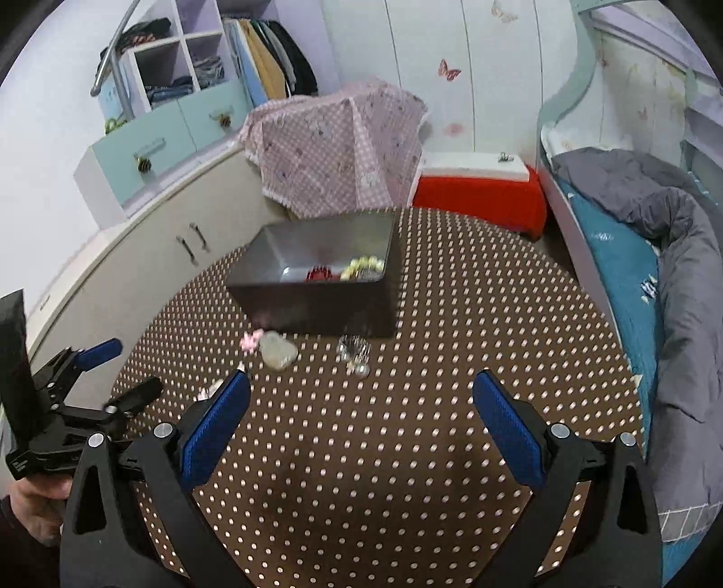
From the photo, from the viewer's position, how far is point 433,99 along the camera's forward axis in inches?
47.90

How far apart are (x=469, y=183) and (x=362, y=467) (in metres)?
1.322

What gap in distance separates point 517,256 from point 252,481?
1.057ft

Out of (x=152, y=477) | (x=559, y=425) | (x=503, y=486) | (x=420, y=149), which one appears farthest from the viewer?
(x=420, y=149)

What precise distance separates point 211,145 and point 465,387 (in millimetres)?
1152

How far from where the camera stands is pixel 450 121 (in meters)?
1.277

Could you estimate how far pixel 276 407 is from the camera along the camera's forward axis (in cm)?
20.6

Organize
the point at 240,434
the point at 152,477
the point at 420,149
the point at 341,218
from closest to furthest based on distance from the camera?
1. the point at 152,477
2. the point at 240,434
3. the point at 341,218
4. the point at 420,149

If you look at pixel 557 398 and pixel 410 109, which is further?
pixel 410 109

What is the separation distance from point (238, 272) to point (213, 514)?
21.2 cm

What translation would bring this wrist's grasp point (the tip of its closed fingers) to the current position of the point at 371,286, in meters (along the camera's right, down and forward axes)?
(0.007, -0.042, 0.063)

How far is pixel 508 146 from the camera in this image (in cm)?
125.1

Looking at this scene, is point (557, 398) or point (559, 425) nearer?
point (559, 425)

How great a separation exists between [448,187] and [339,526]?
1.370 metres

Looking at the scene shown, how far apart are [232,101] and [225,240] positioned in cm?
62.0

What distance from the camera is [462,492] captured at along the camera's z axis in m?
0.134

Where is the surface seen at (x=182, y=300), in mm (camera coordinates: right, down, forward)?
(-251, 7, 339)

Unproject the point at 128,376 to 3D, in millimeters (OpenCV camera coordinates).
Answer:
(-296, 103, 254)

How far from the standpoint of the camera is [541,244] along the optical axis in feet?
4.136

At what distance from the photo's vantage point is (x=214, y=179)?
83.2 centimetres

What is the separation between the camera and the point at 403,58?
1078 mm

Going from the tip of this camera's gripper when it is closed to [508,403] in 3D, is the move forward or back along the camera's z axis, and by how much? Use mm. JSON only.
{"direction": "back", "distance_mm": 48}

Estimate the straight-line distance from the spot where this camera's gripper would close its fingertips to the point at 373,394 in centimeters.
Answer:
8.0

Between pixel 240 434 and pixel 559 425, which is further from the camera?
pixel 240 434

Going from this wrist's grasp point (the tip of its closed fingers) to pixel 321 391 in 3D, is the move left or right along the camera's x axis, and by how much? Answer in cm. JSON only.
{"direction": "left", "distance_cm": 3.1}

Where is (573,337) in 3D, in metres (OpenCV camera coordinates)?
(0.185, 0.036, 0.189)

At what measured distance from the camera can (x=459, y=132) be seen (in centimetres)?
130.4
